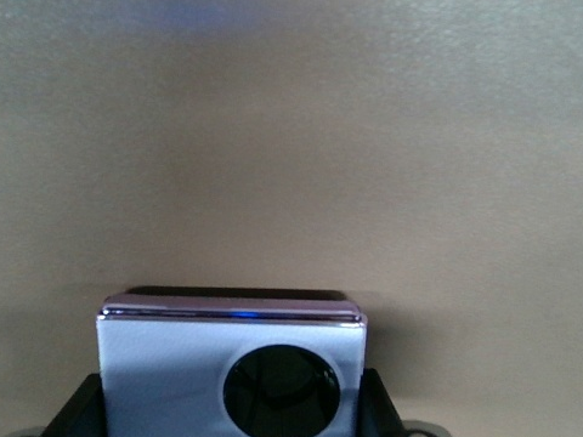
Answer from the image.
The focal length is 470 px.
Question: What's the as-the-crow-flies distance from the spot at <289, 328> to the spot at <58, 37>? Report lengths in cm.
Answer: 9.1 cm

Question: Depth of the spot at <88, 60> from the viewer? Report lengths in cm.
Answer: 10.9 cm

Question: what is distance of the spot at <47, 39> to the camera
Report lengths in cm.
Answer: 10.7 cm

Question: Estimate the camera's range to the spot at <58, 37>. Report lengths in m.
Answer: 0.107 m

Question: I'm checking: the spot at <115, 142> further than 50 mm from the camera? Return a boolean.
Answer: True

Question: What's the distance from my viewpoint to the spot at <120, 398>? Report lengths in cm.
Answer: 12.7 cm

